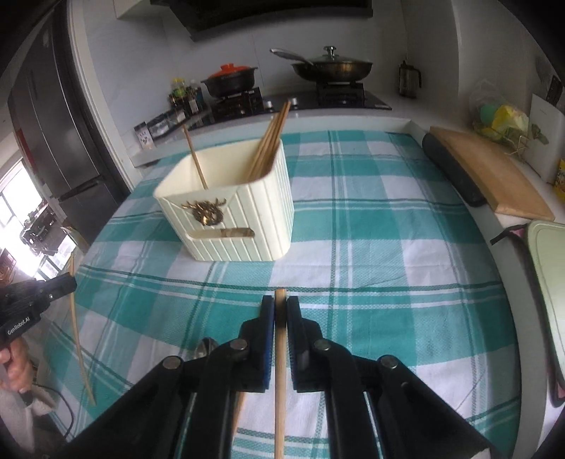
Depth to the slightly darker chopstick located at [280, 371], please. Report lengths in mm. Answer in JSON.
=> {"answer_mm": 110}
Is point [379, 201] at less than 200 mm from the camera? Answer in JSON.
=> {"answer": false}
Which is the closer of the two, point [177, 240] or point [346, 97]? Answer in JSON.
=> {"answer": "point [177, 240]"}
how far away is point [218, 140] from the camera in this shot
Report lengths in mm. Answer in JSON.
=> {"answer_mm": 627}
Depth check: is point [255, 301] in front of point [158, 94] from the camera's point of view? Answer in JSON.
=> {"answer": true}
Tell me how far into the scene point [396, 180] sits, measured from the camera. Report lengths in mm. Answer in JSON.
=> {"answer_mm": 372}
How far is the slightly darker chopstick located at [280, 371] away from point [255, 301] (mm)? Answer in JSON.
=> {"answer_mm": 154}
